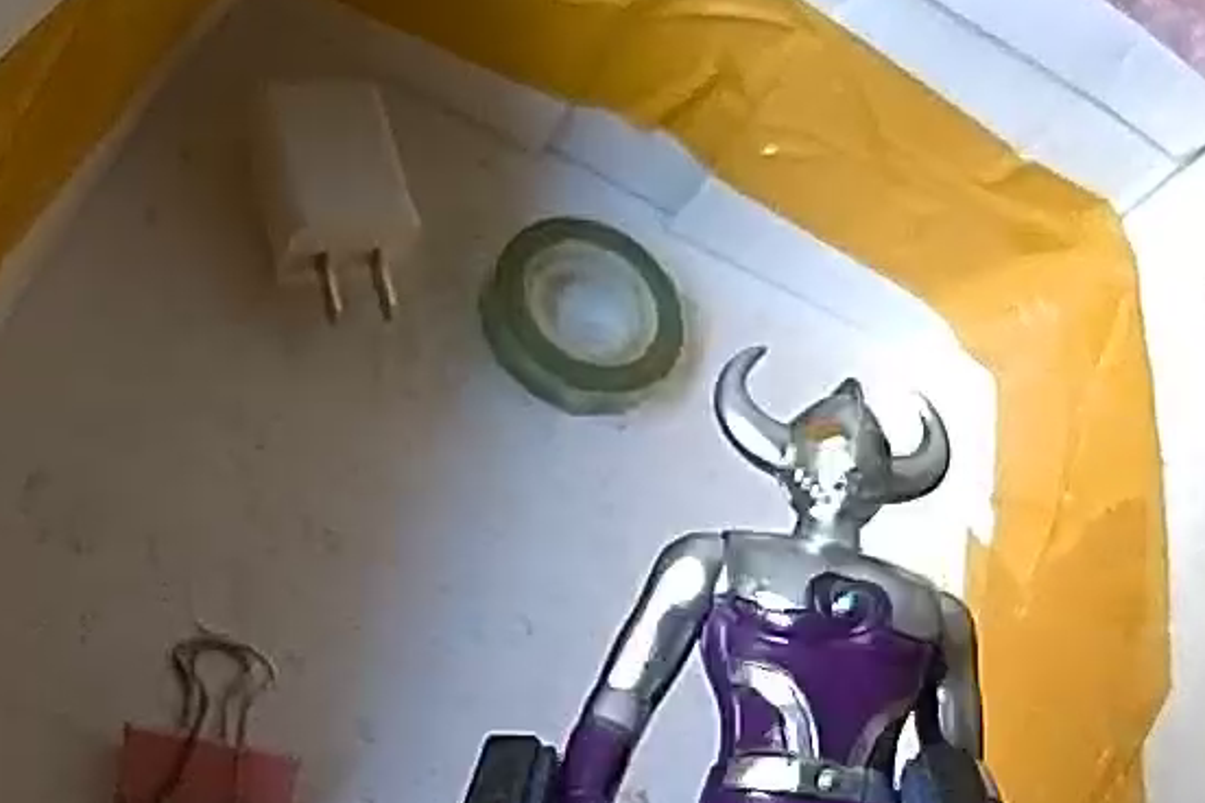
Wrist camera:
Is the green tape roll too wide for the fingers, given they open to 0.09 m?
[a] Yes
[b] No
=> [b]
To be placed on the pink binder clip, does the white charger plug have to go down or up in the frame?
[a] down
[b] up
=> [a]
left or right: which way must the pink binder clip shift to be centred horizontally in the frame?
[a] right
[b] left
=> [a]
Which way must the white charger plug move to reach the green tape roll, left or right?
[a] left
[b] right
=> [b]
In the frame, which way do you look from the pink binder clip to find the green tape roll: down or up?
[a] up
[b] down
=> [a]
